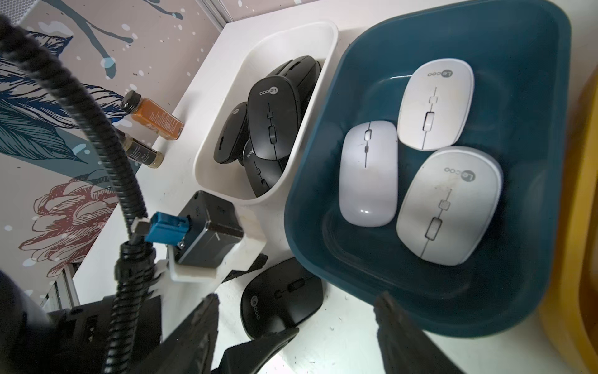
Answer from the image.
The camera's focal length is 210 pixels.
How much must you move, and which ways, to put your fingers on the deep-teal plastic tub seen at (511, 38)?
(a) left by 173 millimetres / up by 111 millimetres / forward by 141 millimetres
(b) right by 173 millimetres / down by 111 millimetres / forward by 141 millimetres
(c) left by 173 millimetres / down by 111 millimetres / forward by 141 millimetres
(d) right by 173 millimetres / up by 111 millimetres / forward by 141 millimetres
d
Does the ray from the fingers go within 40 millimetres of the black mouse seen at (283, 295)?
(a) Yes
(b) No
b
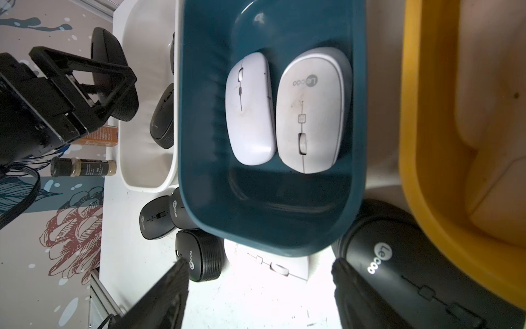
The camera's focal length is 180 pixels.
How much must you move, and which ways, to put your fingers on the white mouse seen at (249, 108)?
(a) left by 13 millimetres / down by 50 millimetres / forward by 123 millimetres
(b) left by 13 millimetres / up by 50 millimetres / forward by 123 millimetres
b
